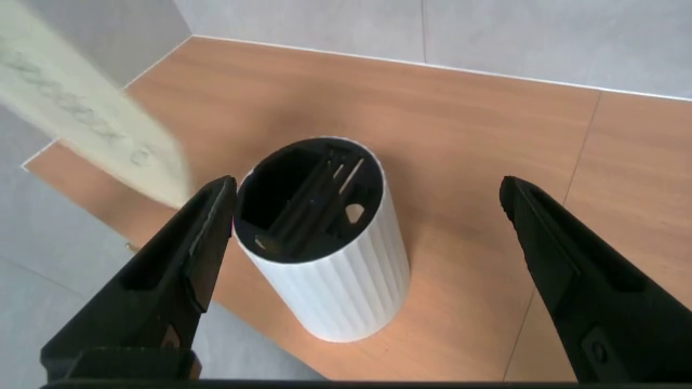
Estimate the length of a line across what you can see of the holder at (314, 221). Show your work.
True span ≈ 24.1 cm
Edge pixels: (293, 144), (349, 342)
Span in the image = √((349 − 293)² + (342 − 144)²) = 206 px
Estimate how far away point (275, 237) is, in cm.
30.8
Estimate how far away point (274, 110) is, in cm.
82.0
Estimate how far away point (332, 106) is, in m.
0.777
